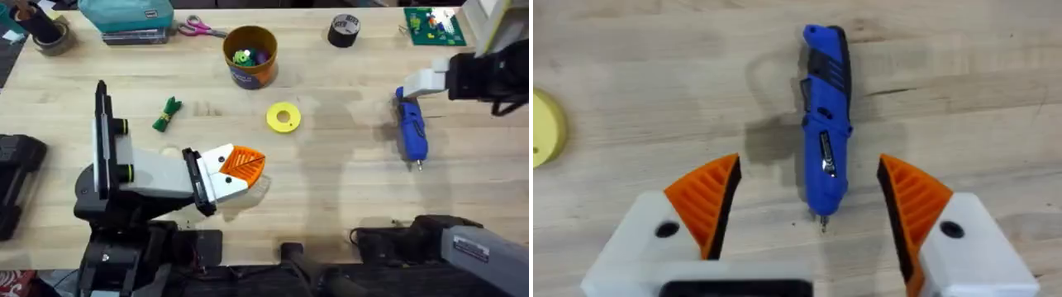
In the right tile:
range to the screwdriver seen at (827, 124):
0.316 m.
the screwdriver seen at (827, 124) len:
0.203 m.
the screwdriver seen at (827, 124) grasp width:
0.052 m.
